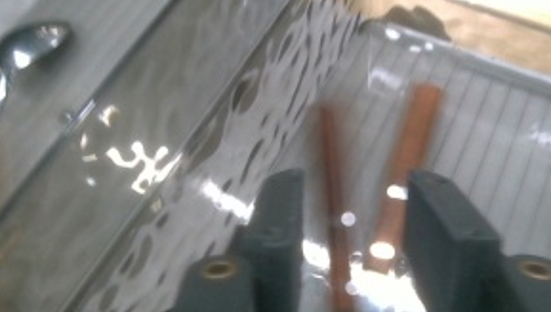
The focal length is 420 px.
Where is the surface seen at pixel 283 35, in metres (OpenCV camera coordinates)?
(0.003, -0.045, 0.158)

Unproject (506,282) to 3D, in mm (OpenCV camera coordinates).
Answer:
(37, 20, 62)

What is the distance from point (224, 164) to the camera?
0.516ft

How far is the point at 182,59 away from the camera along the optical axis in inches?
6.80

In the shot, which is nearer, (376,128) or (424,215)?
(424,215)

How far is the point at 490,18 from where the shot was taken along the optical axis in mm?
199

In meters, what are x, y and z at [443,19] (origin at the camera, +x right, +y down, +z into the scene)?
(0.089, -0.072, 0.215)

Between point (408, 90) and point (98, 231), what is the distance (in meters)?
0.16

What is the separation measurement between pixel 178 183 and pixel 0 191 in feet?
0.44

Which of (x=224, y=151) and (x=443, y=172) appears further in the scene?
(x=443, y=172)

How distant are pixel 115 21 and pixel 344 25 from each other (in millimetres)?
139

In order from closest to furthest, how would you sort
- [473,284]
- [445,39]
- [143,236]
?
[473,284] → [143,236] → [445,39]

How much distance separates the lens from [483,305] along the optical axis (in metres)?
0.07

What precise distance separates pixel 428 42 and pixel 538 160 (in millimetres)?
87

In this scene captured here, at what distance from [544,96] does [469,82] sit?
39 millimetres

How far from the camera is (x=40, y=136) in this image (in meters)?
0.23

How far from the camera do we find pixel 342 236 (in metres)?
0.19

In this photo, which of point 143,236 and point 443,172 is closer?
point 143,236

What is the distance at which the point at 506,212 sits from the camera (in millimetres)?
181

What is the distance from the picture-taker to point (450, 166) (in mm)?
195

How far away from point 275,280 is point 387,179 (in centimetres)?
13.4

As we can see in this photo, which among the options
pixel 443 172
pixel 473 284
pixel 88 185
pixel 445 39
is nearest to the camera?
pixel 473 284

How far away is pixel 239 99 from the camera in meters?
0.15
